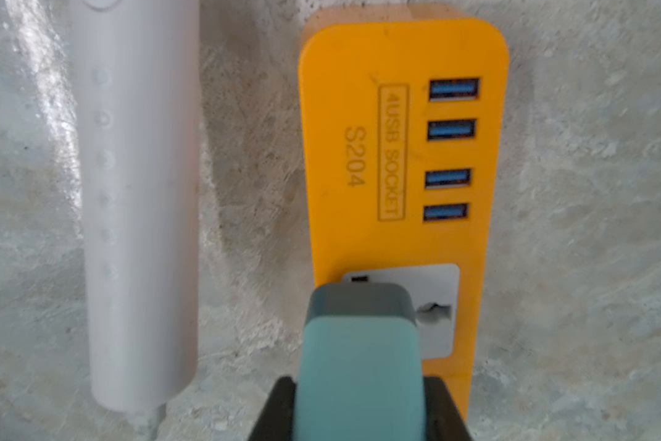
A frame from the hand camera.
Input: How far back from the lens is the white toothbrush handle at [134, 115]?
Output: Around 8 cm
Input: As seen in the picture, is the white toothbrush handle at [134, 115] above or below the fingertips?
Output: Above
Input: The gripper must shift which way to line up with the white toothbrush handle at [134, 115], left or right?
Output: Left
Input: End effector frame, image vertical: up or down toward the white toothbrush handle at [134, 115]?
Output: Up
